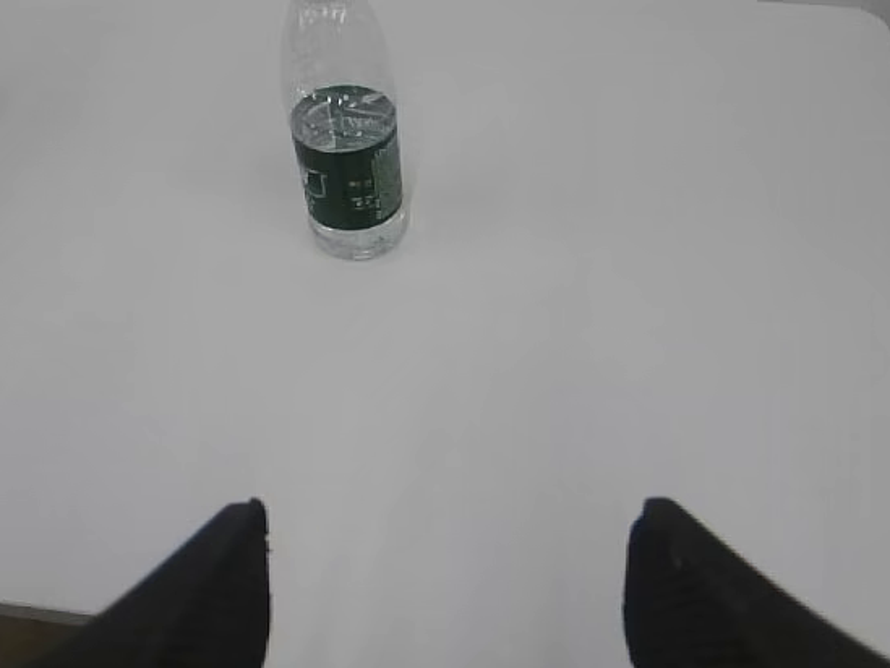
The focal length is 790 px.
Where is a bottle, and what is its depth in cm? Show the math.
Pixel: (346, 133)
Opposite edges: (290, 136), (397, 117)
Size in pixels = sqrt((397 - 290)**2 + (136 - 117)**2) = 109 px
True size ~ 5.7 cm
Distance = focal length * true size / size in pixels = 790 * 5.7 / 109 = 41.3 cm
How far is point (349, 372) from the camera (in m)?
0.415
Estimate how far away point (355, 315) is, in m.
0.440
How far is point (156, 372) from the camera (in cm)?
41.1
